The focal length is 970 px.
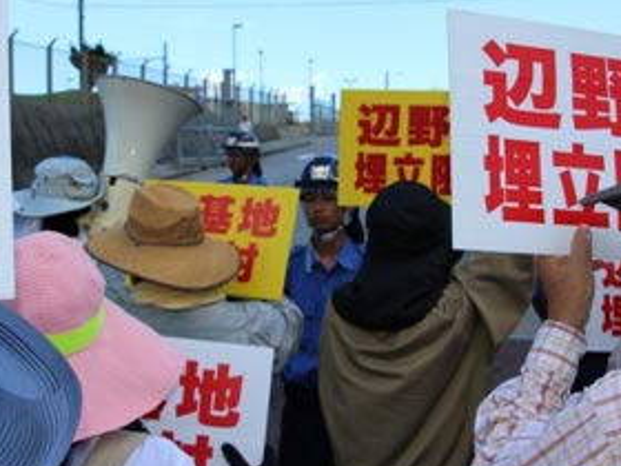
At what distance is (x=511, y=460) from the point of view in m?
1.55

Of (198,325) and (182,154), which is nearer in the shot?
(198,325)

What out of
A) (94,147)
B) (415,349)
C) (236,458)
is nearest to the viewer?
(236,458)

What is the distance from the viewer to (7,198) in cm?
191

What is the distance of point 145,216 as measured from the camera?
2972 millimetres

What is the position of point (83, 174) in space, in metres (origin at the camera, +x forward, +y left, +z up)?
(4.45, 1.05, 0.27)

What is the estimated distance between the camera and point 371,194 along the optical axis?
14.0 feet

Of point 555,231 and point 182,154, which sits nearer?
point 555,231

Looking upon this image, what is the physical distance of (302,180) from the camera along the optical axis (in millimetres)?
4531

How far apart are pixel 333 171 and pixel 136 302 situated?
1832mm

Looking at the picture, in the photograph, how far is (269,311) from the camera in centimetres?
323

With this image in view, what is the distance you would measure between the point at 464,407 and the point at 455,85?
37.5 inches

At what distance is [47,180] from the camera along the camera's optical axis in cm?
439

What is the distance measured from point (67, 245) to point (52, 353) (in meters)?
0.65

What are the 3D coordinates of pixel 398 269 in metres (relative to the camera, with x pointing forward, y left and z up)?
(2.74, -0.24, -0.10)

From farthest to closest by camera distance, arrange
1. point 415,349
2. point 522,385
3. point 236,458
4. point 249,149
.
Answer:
1. point 249,149
2. point 415,349
3. point 236,458
4. point 522,385

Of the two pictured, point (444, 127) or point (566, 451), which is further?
point (444, 127)

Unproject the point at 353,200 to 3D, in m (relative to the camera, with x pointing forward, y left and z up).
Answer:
(4.24, -0.19, 0.14)

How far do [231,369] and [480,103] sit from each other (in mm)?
1034

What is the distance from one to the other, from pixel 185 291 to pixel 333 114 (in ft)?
194

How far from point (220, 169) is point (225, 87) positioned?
23.0ft

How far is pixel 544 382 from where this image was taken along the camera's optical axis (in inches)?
68.4

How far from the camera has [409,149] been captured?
14.3 ft
